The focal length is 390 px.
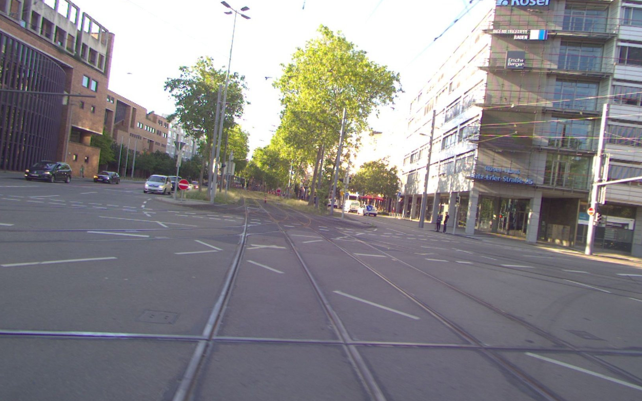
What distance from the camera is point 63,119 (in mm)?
48908

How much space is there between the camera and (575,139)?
32318 mm

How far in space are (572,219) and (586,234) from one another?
1.74m

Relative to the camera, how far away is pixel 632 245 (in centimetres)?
3372

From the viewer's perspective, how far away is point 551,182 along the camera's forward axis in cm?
3393

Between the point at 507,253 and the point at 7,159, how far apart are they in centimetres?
4235

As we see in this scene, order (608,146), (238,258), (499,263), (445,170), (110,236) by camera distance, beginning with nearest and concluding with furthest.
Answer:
(238,258), (110,236), (499,263), (608,146), (445,170)

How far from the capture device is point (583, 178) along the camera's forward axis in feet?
112

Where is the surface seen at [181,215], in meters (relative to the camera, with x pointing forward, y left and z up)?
(16.64, 5.86, -0.63)

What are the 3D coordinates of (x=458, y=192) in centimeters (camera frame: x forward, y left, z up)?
(4048, -1452, 84)

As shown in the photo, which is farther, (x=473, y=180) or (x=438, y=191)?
(x=438, y=191)

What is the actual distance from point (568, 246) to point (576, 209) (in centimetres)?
333

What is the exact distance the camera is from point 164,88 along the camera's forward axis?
1494 inches

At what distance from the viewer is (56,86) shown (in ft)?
144

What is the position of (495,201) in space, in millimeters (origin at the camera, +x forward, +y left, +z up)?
(41743, -19037, -165)

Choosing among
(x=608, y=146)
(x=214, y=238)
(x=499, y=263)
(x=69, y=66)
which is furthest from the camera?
(x=69, y=66)

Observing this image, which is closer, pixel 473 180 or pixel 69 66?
pixel 473 180

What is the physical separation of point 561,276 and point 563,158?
27284 millimetres

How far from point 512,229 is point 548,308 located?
46154 millimetres

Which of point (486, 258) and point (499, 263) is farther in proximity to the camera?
point (486, 258)

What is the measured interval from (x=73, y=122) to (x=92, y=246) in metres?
51.1

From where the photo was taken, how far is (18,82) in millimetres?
37227

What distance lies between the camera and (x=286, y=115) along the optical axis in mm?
41552
